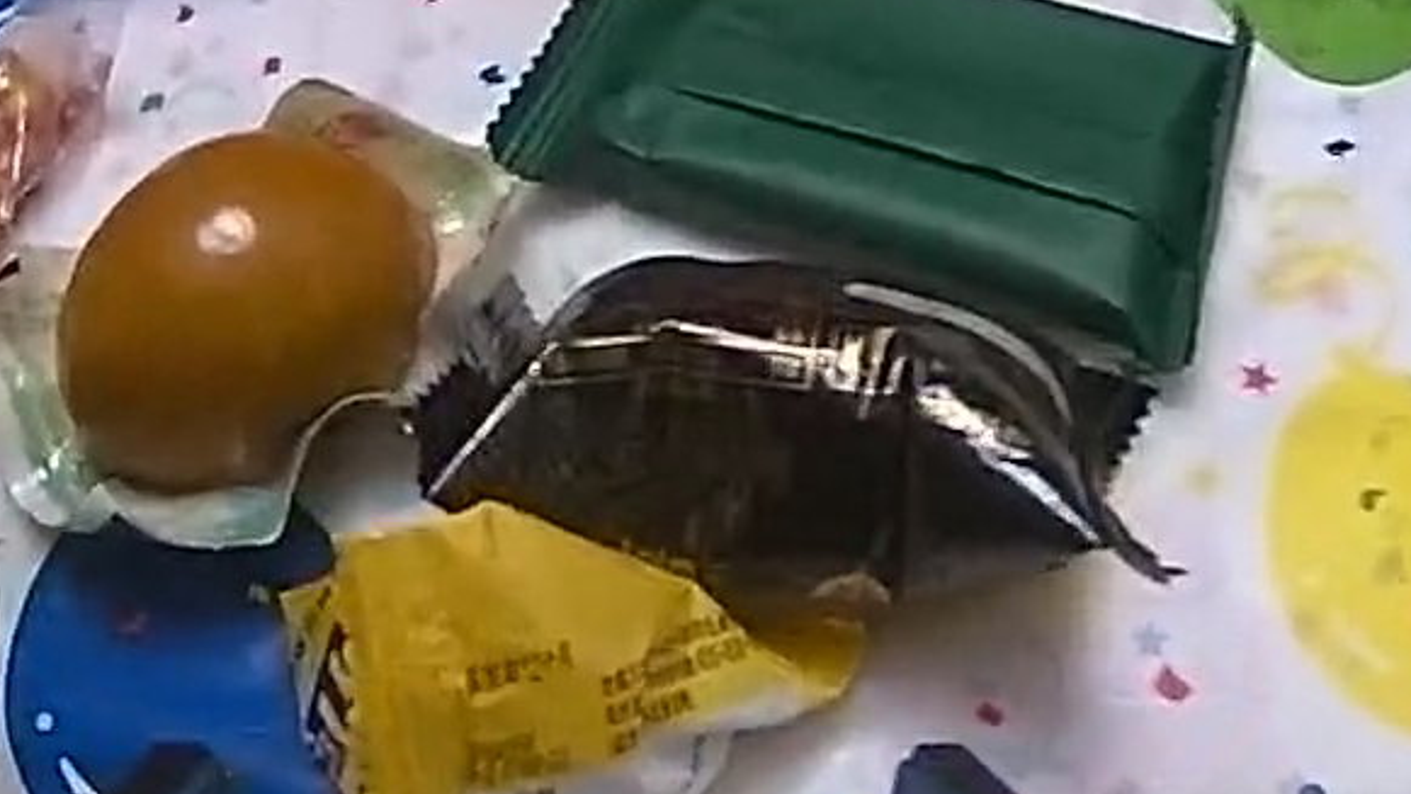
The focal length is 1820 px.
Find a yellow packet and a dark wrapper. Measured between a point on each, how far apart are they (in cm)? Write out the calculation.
Yellow packet: pixel (513, 695), depth ≈ 15.4 cm
Dark wrapper: pixel (812, 443), depth ≈ 16.9 cm
Difference in the image plane ≈ 3.5 cm
Depth difference = 16.9 − 15.4 = 1.5 cm
Straight-line distance = √(difference in the image plane² + depth difference²) = √(3.5² + 1.5²) = 3.8 cm
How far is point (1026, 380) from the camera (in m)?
0.18
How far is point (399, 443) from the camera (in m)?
0.21
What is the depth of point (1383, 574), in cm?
19.0
